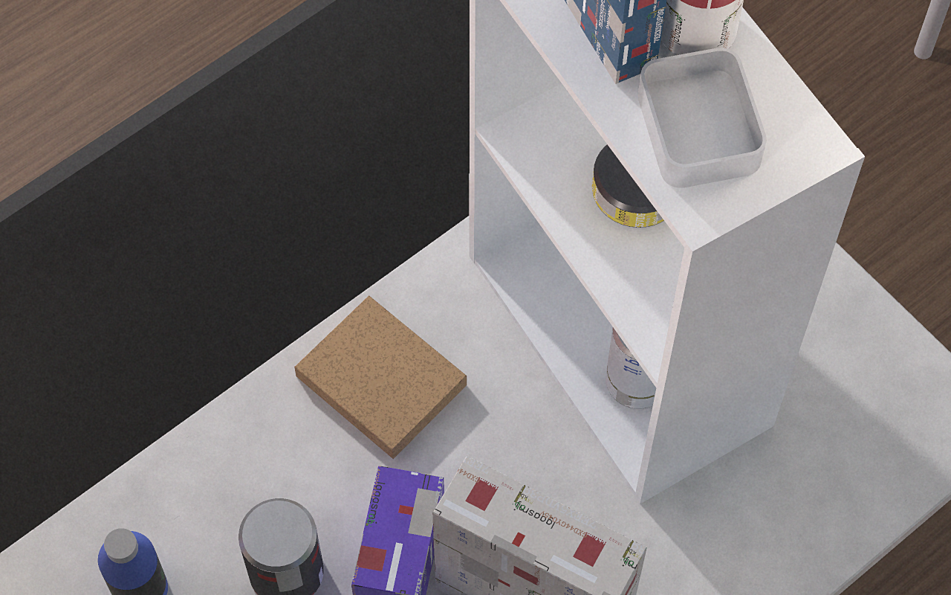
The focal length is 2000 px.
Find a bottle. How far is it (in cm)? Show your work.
Position in the image: (131, 564)
Edges: (98, 561), (159, 561)
Size in pixels = 159 - 98 = 61 px
Actual size: about 5.7 cm
Distance from the camera = focal length * actual size / size in pixels = 2000 * 5.7 / 61 = 186.9 cm
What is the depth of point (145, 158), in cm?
211.9
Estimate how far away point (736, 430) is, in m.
1.993
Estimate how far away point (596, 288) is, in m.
1.821
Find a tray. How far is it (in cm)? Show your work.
Position in the image: (701, 117)
Edges: (683, 54), (721, 180)
Size in pixels = sqrt((721 - 683)^2 + (180 - 54)^2) = 132 px
Actual size: about 10.9 cm
Distance from the camera = focal length * actual size / size in pixels = 2000 * 10.9 / 132 = 165.2 cm
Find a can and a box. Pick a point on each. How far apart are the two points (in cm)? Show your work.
Can: at (281, 549), depth: about 187.6 cm
Box: at (380, 376), depth: about 205.2 cm
Offset across the image: about 17.7 cm
Depth offset = 205.2 - 187.6 = 17.6 cm
Straight-line distance = sqrt(offset across the image^2 + depth offset^2) = sqrt(17.7^2 + 17.6^2) = 25.0 cm
